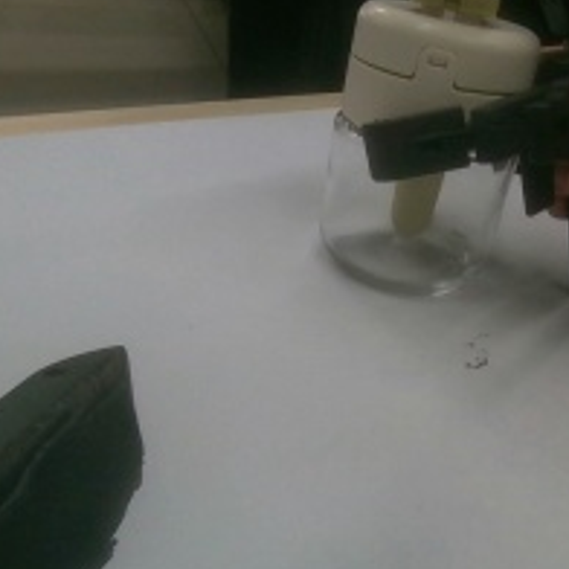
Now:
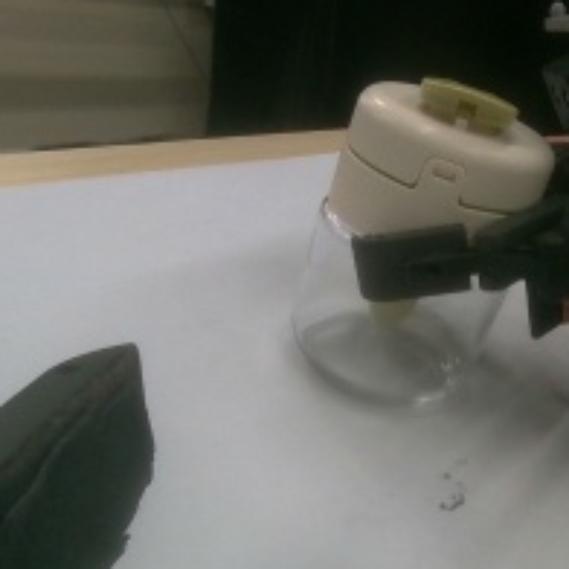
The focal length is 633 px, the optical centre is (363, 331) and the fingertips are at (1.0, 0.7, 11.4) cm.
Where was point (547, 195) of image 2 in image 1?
[537, 83]
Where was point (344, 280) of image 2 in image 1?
[361, 188]
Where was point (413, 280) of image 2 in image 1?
[418, 157]
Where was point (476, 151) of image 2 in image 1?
[464, 37]
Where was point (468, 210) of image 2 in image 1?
[464, 94]
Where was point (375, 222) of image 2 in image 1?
[382, 113]
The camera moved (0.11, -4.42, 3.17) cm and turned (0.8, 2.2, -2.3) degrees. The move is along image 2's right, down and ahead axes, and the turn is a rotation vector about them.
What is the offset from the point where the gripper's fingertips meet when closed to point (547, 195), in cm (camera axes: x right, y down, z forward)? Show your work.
Match in image 1: (537, 83)
Lens distortion: small
Corrected for the turn = (537, 83) rotated by (-0.8, -2.2, 2.3) degrees = (520, 102)
Parallax in y = 102 − 195 = -93 px
Pixels from centre = 102 − 331 = -229 px
Depth = (focal length × move down − pixels from centre × move ahead) ÷ parallax = (633 × (-4.42) − (-229) × 3.17) ÷ (-93) = (-2797.86 − (-725.93)) ÷ (-93) = -2071.93 ÷ (-93) = 22.3 cm
Right of the camera = (x − centre x) × depth ÷ focal length = (547 − 363) × 22.3 ÷ 633 = 6.5 cm
Down from the camera = (y − centre y) × depth ÷ focal length = (195 − 331) × 22.3 ÷ 633 = -4.8 cm
Offset = (right, down, depth) − fingertips = (6.5, -4.8, 22.3) − (1.0, 0.7, 11.4) = (5.5, -5.5, 10.9) cm
Between the fingers? no
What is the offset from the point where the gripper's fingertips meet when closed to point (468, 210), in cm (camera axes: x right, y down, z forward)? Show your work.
Match in image 1: (464, 94)
Lens distortion: small
Corrected for the turn = (464, 94) rotated by (-0.8, -2.2, 2.3) degrees = (448, 109)
Parallax in y = 109 − 210 = -101 px
Pixels from centre = 109 − 331 = -222 px
Depth = (focal length × move down − pixels from centre × move ahead) ÷ parallax = (633 × (-4.42) − (-222) × 3.17) ÷ (-101) = (-2797.86 − (-703.74)) ÷ (-101) = -2094.12 ÷ (-101) = 20.7 cm
Right of the camera = (x − centre x) × depth ÷ focal length = (468 − 363) × 20.7 ÷ 633 = 3.4 cm
Down from the camera = (y − centre y) × depth ÷ focal length = (210 − 331) × 20.7 ÷ 633 = -4.0 cm
Offset = (right, down, depth) − fingertips = (3.4, -4.0, 20.7) − (1.0, 0.7, 11.4) = (2.4, -4.7, 9.3) cm
Between the fingers? no
